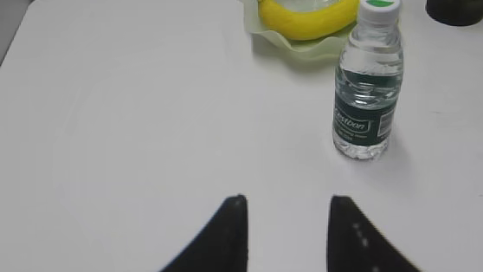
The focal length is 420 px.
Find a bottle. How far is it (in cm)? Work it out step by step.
Location: (368, 80)
Endpoints: (335, 71), (402, 74)
Span in the image = √((402 - 335)² + (74 - 71)²) = 67 px
True span ≈ 5.7 cm
Depth = focal length · true span / span in the image = 420 · 5.7 / 67 = 35.7 cm
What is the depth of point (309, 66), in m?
0.53
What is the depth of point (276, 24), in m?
0.53
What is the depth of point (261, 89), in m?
0.51
